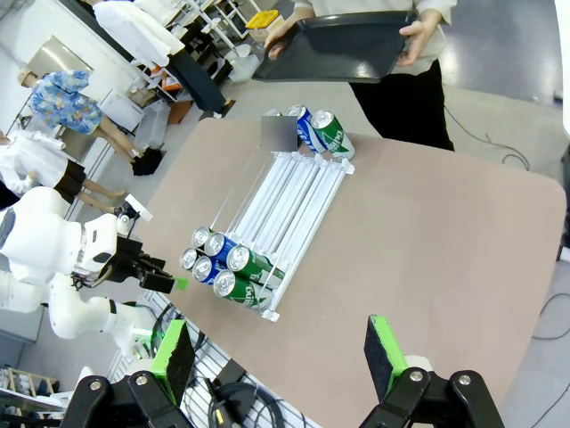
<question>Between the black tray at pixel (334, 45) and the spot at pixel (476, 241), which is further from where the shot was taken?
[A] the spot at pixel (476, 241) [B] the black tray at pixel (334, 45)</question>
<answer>[B]</answer>
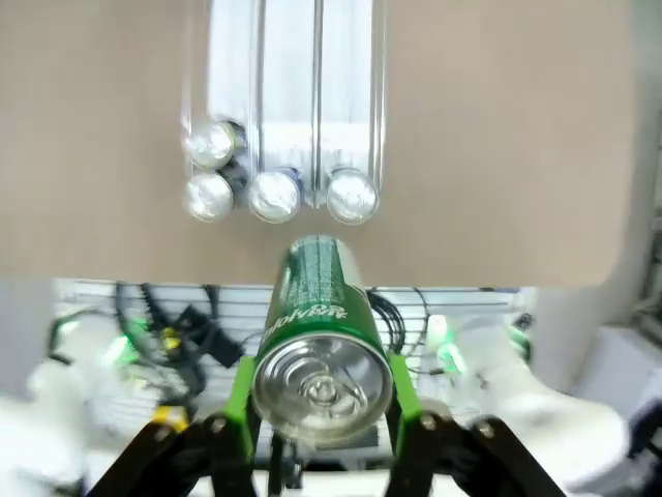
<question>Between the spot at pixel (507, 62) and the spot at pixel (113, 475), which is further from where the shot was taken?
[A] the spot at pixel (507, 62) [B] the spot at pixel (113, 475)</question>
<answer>[A]</answer>
